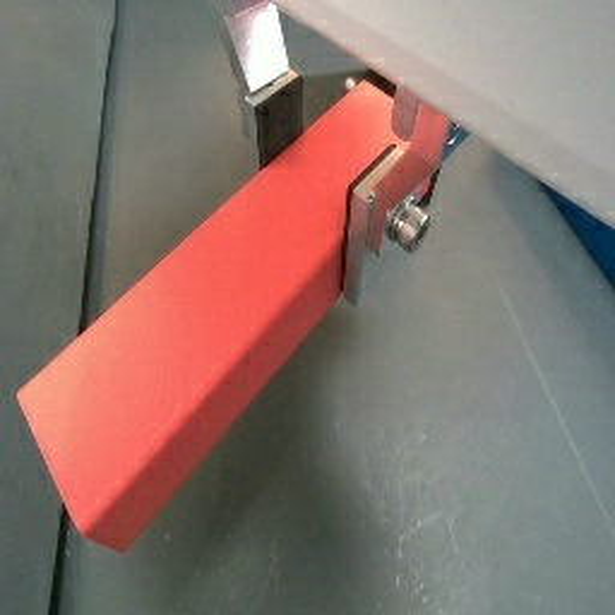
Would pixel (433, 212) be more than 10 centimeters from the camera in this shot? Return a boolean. True
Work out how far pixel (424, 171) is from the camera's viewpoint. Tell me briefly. Looking through the camera, pixel (424, 171) is about 11.9 centimeters away.
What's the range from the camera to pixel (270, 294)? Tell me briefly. The range from the camera to pixel (270, 294) is 12.2 centimeters.
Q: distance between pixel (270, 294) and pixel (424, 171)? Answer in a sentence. The direct distance between pixel (270, 294) and pixel (424, 171) works out to 5.7 centimeters.
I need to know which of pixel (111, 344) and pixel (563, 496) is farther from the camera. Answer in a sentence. Given pixel (111, 344) and pixel (563, 496), the farther one from the lens is pixel (563, 496).
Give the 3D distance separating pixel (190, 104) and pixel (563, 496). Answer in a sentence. The direct distance between pixel (190, 104) and pixel (563, 496) works out to 31.8 centimeters.
